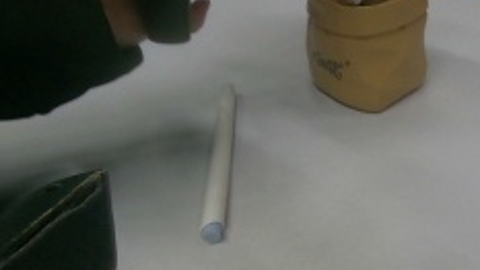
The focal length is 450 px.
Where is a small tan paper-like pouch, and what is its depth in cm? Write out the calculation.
Position in the image: (367, 40)
Endpoints: (307, 35), (423, 35)
Size in the image = 423 - 307 = 116 px
Actual size ≈ 7.4 cm
Depth = focal length * actual size / size in the image = 450 * 7.4 / 116 = 28.7 cm
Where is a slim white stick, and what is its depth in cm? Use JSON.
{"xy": [223, 137], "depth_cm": 29.9}
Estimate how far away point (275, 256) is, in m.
0.23
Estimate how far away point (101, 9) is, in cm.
21.2
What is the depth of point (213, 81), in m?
0.37
